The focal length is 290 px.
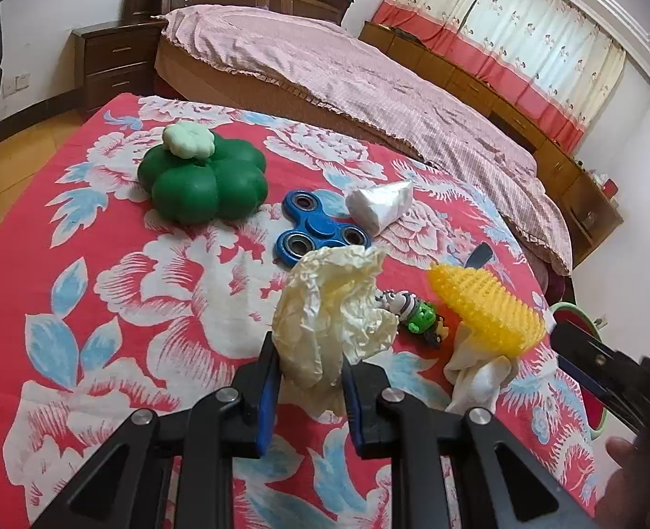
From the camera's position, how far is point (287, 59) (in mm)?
794

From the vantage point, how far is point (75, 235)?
12.9 cm

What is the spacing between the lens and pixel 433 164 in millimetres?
667

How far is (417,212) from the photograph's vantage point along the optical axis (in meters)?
0.281

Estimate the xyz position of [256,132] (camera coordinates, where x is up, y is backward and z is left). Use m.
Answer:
(0.135, -0.268, 0.069)

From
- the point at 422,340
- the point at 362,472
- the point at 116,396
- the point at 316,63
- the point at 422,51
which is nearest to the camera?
the point at 116,396

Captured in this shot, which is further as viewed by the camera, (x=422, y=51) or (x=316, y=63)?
(x=422, y=51)

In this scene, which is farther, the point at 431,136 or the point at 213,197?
the point at 431,136

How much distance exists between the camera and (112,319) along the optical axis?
0.114 m

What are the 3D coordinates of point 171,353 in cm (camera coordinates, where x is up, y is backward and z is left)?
(-4.2, -11.9, 7.3)

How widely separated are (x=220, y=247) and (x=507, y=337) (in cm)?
17.3

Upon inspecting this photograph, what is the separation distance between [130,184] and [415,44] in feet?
10.758

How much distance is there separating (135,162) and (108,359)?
15.9 centimetres

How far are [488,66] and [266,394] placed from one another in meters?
3.471

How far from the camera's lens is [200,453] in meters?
0.053

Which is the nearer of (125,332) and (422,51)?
(125,332)

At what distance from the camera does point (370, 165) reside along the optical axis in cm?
30.7

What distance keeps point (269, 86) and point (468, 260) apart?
0.820 metres

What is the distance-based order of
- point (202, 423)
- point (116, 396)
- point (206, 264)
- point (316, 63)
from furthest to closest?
point (316, 63)
point (206, 264)
point (116, 396)
point (202, 423)

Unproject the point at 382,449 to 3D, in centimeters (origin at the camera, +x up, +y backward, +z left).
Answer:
(-5.0, -6.5, -1.6)

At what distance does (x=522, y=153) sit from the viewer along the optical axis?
144.8 cm

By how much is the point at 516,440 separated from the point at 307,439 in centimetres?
9.5

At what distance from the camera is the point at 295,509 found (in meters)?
0.094
